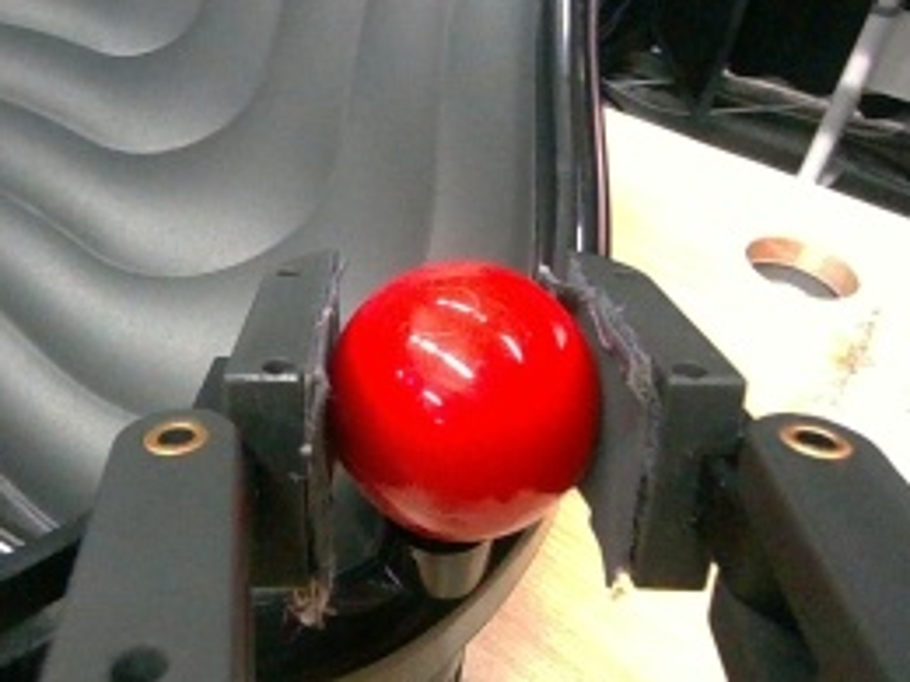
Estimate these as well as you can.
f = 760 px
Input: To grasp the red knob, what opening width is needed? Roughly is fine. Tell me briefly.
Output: Probably around 3 cm.
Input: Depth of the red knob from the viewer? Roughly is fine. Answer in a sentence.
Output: I'd estimate 8 cm.
